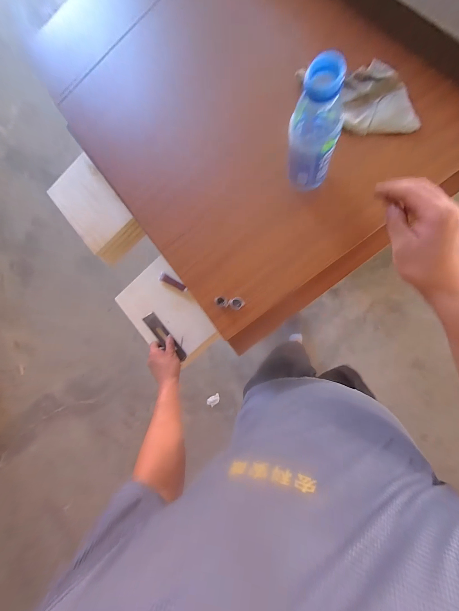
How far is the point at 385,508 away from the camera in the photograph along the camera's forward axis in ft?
0.705

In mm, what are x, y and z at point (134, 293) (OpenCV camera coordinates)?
(-273, -35, 708)

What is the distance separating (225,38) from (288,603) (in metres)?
0.802

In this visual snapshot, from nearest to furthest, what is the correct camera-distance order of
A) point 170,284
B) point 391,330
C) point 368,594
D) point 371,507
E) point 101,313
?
point 368,594 < point 371,507 < point 170,284 < point 391,330 < point 101,313

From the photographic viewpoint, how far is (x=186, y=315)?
2.256 ft

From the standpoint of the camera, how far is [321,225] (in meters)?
0.468

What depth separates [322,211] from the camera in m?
0.466

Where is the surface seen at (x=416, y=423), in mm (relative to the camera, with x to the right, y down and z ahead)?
(952, 600, 1257)

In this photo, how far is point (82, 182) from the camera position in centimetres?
73.4

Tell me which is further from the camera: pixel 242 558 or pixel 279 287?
pixel 279 287

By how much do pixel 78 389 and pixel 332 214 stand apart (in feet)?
5.971

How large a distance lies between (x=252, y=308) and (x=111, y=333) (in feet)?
4.596

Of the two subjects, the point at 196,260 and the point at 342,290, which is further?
the point at 342,290

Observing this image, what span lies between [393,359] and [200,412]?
1.128 metres

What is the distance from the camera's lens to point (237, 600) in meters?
0.157

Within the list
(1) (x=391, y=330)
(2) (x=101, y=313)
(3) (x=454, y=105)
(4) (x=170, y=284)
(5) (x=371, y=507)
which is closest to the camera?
(5) (x=371, y=507)

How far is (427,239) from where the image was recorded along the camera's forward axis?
0.276 m

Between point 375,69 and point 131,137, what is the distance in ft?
1.556

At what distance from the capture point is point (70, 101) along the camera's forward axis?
535 millimetres

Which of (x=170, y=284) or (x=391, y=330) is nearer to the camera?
(x=170, y=284)

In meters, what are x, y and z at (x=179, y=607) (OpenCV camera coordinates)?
(-0.032, 0.196, 0.160)

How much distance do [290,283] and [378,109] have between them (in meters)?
0.328

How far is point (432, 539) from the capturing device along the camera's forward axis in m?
0.191
